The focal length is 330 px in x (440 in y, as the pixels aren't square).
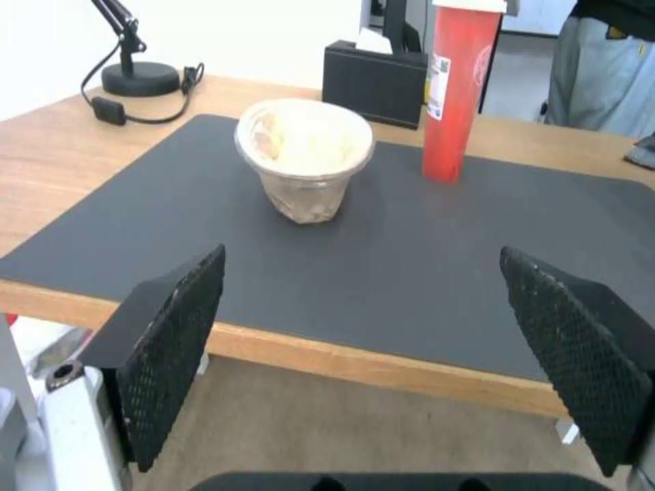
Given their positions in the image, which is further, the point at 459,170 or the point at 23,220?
the point at 459,170

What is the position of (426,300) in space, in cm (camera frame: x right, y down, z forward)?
(9.3, 3.8, 30.9)

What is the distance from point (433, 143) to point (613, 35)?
0.90 meters

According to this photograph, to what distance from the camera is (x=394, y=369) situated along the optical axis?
0.26 metres

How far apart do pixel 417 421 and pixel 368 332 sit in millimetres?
1061

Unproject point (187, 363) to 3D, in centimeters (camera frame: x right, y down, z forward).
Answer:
(-3.9, 2.4, 9.2)

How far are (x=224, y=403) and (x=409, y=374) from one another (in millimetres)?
1089

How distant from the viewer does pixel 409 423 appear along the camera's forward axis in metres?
1.20

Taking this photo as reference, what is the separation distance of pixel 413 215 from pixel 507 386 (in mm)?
196

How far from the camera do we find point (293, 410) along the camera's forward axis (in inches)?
47.05

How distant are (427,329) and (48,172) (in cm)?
46.0

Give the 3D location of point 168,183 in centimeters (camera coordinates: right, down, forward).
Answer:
(-19.6, -5.9, 41.0)

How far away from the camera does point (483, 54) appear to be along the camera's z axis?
0.42m

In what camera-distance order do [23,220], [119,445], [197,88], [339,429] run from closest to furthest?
[119,445], [23,220], [197,88], [339,429]

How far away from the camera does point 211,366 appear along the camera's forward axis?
1300 millimetres

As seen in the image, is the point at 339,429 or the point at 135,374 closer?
the point at 135,374

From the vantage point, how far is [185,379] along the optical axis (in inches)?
3.59

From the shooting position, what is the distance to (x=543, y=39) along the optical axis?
234.1 centimetres

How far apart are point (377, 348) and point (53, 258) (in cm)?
29.2

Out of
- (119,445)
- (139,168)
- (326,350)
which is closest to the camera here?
(119,445)

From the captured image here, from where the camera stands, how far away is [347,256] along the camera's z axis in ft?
1.13

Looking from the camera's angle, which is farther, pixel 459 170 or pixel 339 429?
pixel 339 429

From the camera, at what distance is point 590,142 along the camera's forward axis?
2.373ft
